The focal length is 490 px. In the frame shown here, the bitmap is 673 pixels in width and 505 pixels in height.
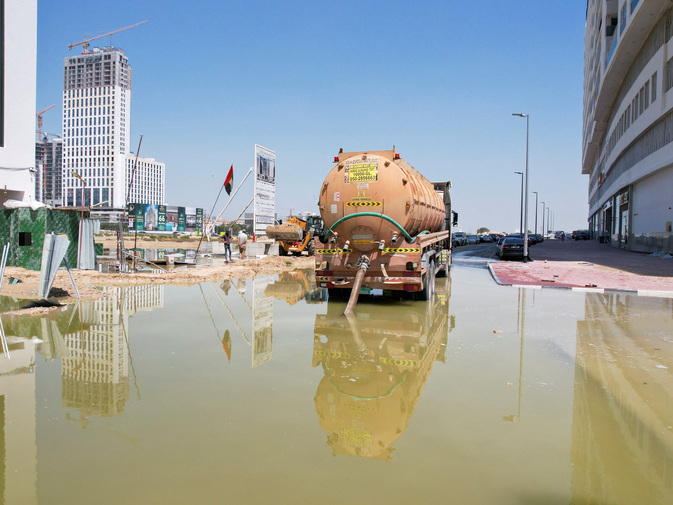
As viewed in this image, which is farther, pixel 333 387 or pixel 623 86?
pixel 623 86

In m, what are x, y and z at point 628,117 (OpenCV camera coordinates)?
(24.67, -11.50, 43.74)

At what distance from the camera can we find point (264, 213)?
29.4 meters

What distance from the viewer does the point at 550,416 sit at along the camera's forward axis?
5151mm

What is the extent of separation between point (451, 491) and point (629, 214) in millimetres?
47309

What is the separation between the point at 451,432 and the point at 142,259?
1792cm

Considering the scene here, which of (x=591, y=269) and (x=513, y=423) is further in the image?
(x=591, y=269)

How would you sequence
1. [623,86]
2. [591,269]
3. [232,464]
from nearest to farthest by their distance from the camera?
[232,464] < [591,269] < [623,86]

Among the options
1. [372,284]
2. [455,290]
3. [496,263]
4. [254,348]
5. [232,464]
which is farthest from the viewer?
[496,263]

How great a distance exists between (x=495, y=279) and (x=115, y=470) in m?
16.8

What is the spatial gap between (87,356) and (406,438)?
15.7 feet

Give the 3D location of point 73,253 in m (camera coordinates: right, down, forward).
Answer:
(-9.86, 0.05, 17.70)

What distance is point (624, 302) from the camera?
1342 centimetres

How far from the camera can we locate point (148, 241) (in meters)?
50.7

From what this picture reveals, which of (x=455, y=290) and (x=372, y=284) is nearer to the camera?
(x=372, y=284)

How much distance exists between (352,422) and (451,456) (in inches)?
40.4

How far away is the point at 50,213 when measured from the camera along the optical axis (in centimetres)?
1690

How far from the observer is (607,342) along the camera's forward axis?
855cm

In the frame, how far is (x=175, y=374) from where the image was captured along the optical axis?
20.1 ft

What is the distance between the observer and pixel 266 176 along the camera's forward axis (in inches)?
1134

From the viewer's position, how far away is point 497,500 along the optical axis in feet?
11.7

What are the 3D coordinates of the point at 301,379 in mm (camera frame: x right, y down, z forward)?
(-449, 1576, 6130)

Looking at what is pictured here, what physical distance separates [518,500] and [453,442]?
2.96ft
